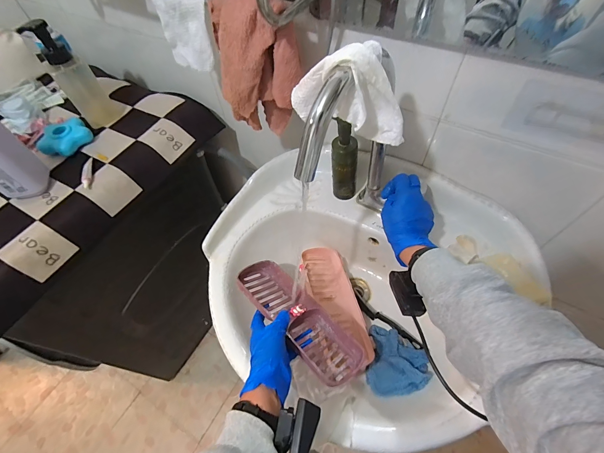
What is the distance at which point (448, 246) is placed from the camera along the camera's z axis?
533 millimetres

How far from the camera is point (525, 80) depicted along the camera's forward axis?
376 millimetres

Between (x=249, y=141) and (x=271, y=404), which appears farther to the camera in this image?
(x=249, y=141)

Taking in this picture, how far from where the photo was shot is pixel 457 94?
0.437 meters

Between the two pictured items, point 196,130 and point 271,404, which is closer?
point 271,404

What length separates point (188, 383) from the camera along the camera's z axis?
1127mm

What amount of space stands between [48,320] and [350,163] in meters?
0.655

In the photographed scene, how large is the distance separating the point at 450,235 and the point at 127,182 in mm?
638

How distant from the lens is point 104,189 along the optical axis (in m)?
0.593

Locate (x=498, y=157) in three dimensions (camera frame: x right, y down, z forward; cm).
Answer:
(30.8, -10.8, 47.2)

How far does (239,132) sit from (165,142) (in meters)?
0.204

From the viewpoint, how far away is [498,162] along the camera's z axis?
1.563ft

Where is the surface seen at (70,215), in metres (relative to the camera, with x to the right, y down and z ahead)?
(-0.430, -0.020, 0.557)

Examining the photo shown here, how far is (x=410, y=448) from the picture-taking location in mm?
393

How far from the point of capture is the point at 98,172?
23.58 inches

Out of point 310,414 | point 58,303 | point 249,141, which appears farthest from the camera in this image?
point 249,141

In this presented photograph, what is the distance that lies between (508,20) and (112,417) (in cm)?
171.3

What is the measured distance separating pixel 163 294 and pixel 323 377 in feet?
1.926

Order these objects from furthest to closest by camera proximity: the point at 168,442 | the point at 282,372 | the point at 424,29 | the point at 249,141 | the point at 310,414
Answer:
1. the point at 168,442
2. the point at 249,141
3. the point at 424,29
4. the point at 282,372
5. the point at 310,414

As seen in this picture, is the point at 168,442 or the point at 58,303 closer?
the point at 58,303

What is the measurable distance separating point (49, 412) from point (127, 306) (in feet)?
2.432

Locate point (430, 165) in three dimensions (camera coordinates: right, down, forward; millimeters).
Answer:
(233, -111, 546)

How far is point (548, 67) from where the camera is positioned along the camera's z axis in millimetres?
346
